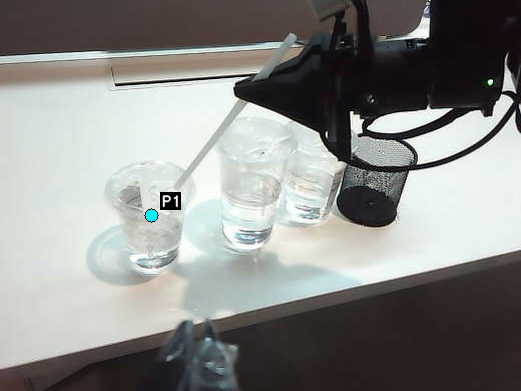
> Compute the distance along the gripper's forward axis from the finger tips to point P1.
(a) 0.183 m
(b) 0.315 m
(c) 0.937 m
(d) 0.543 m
(b) 0.315 m
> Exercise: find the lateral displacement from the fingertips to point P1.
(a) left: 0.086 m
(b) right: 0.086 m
(a) left: 0.086 m
